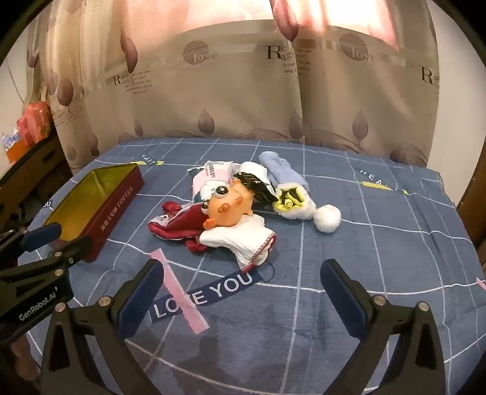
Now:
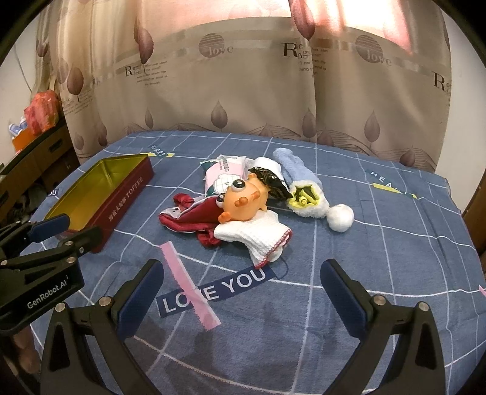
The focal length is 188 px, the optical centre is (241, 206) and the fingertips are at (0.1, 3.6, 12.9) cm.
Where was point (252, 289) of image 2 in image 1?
[239, 293]
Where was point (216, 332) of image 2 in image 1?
[205, 336]
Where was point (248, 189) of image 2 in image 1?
[230, 195]
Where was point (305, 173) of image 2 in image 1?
[291, 175]
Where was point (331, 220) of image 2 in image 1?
[318, 221]
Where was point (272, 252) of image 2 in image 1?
[257, 256]
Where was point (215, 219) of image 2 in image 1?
[201, 226]
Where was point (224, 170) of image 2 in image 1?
[210, 177]
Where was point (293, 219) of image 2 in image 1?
[280, 222]
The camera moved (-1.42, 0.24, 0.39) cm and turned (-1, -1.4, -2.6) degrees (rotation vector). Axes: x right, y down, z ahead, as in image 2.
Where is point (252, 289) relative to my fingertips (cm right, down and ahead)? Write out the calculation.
Same point in image 1: (239, 293)
Lens distortion: too large to triangulate
Depth: about 19.5 cm
Right of the camera: about 1.2 cm
Down from the camera: about 9.3 cm
From the fingertips = (right, down, depth) - fingertips = (1.2, 9.3, 19.5) - (0.1, 3.6, 12.9) = (1.1, 5.7, 6.6) cm
Would the fingertips close on that exact spot? no
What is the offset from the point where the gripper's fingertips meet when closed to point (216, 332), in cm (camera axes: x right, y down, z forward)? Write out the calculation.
Same point in image 1: (205, 336)
Lens distortion: too large to triangulate
Depth: about 15.4 cm
Right of the camera: about -2.5 cm
Down from the camera: about 12.6 cm
From the fingertips = (right, down, depth) - fingertips = (-2.5, 12.6, 15.4) - (0.1, 3.6, 12.9) = (-2.6, 9.0, 2.5) cm
Would the fingertips close on that exact spot? no
